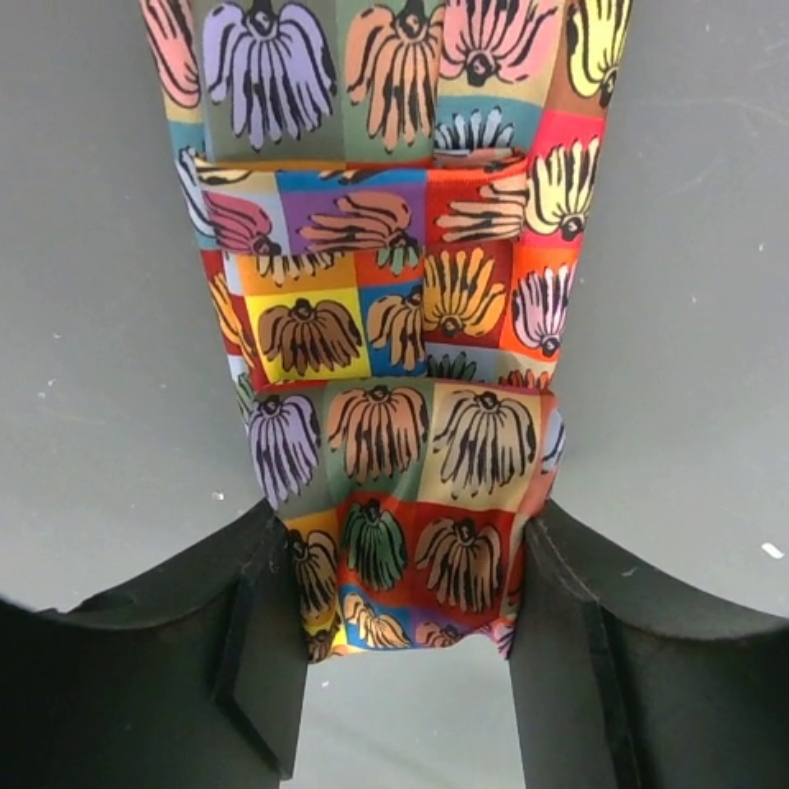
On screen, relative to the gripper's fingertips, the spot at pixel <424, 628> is lower.
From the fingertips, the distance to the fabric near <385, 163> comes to 80 mm.
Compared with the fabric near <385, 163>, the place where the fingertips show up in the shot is lower.
